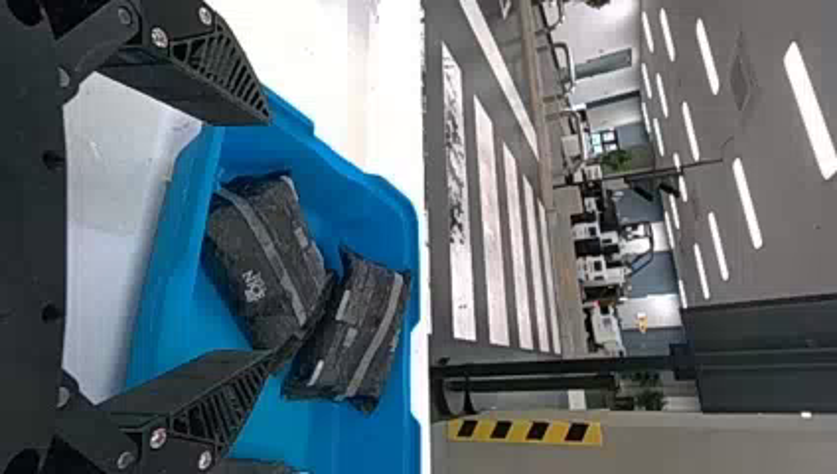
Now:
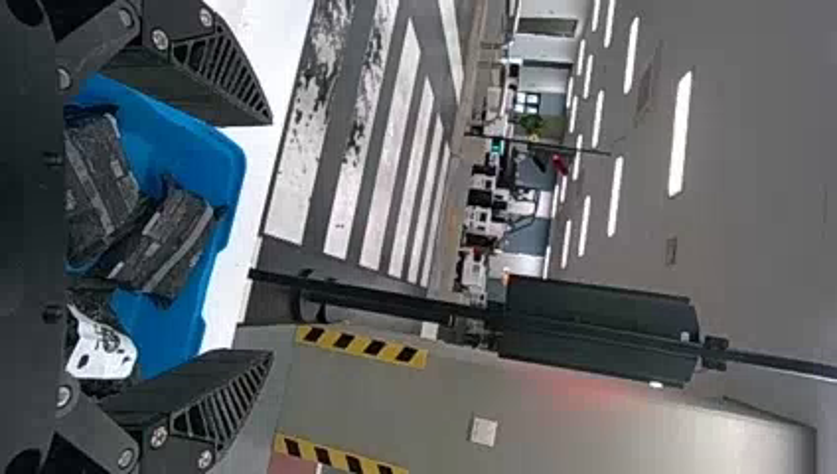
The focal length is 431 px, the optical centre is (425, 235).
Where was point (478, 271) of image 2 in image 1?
[610, 324]
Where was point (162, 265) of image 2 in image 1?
[363, 356]
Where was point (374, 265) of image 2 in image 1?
[504, 341]
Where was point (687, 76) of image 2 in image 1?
[792, 48]
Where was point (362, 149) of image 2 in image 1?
[464, 225]
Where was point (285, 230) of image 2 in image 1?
hidden
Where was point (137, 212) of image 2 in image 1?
[324, 294]
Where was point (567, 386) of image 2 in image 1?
[805, 439]
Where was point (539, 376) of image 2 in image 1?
[757, 431]
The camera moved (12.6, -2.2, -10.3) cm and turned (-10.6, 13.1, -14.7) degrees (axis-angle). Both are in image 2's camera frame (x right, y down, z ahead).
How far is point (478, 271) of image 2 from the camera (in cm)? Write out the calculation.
Same point in image 1: (610, 324)
Lens distortion: small
With the camera's turn undone = (610, 324) rotated by (10.6, -13.1, 14.7) degrees = (484, 269)
Shift in x = 484 − 478 = 6 px, too small to triangulate
Depth ≈ 958.1 cm
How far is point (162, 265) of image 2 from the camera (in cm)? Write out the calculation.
Same point in image 1: (363, 356)
Lens distortion: small
With the camera's turn undone = (363, 356) rotated by (10.6, -13.1, 14.7) degrees = (241, 246)
Shift in x = 241 − 162 = 79 px
Pixels from centre = 241 − 425 = -184 px
Depth = (focal length × move right − pixels from centre × move ahead) ÷ shift = (431 × 12.6 − (-184) × (-10.3)) ÷ 79 = (5430.6 − 1895.2) ÷ 79 = 3535.4 ÷ 79 = 44.8 cm
